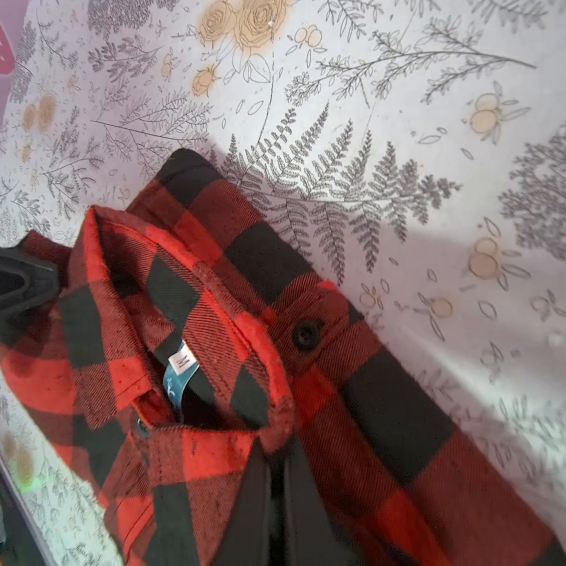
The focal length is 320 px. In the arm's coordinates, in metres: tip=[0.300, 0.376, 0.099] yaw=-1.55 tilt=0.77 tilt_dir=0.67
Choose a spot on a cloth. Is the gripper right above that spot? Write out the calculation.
Cloth: pixel (175, 270)
Where the gripper would land: (343, 405)
Gap right in the image ≈ -0.060 m
Gap up in the image ≈ 0.058 m
Image right, in the arm's axes = (cos(yaw), sin(yaw)) = (cos(-1.55), sin(-1.55)) = (0.021, -1.000)
Image up, in the arm's axes = (-sin(yaw), cos(yaw)) = (1.000, 0.021)
Move = gap right · image right + gap up · image up = -0.060 · (0.021, -1.000) + 0.058 · (1.000, 0.021) = (0.057, 0.061) m
Target = tip + move = (0.300, 0.376) + (0.057, 0.061) = (0.357, 0.437) m
Length of the move = √(0.057² + 0.061²) = 0.083 m
Lined up (within 0.02 m)? 0.083 ≥ 0.02, so no
